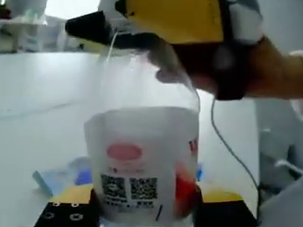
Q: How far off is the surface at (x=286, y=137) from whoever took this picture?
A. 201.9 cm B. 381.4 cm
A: A
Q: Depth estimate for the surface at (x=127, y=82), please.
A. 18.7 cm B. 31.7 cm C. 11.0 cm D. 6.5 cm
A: D
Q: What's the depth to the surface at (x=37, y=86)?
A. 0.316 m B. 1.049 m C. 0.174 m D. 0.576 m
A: D
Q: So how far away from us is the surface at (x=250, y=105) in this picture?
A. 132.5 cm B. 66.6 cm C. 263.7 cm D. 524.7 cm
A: A
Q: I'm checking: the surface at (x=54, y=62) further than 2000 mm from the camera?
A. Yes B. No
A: B
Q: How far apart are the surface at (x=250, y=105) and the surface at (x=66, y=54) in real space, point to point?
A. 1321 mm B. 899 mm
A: A
